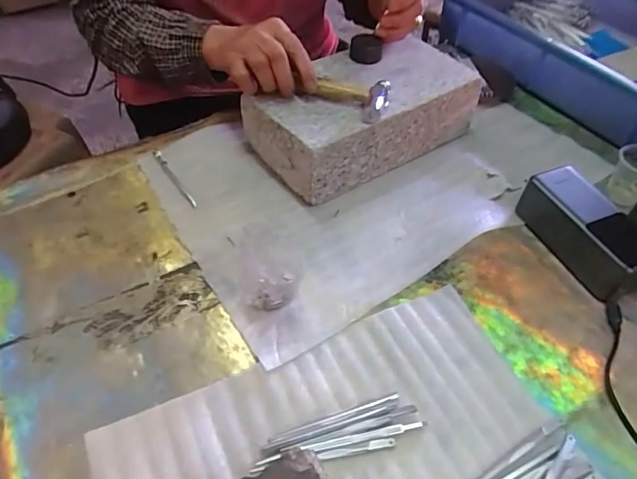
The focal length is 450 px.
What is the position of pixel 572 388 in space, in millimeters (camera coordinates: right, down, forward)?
(202, 118, 361)

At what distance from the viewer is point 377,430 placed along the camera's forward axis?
1.084ft

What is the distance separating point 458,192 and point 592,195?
12.8cm

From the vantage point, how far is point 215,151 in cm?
54.6

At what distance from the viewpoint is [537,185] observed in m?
0.458

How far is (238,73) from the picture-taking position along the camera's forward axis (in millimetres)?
474

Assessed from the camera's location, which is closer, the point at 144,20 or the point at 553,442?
the point at 553,442

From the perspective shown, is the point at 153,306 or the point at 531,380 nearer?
the point at 531,380

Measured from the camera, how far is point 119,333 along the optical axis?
0.383 meters

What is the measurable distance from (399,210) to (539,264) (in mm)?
147

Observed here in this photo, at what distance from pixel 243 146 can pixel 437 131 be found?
0.232 meters

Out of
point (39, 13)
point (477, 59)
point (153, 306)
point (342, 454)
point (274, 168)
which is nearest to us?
point (342, 454)

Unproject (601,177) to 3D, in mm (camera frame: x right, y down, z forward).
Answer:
(336, -74, 540)

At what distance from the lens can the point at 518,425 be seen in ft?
1.115

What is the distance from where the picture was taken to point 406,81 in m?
0.515

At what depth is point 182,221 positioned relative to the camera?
47.0cm

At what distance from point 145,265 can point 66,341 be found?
0.306 feet

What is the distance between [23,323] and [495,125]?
582mm

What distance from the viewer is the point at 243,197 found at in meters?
0.495

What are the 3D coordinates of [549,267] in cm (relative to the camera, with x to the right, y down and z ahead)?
(22.5, 2.7, 44.3)

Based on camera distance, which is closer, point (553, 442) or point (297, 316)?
point (553, 442)

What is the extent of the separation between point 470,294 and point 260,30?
332mm

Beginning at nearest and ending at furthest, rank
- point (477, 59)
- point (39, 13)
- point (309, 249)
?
point (309, 249) → point (477, 59) → point (39, 13)
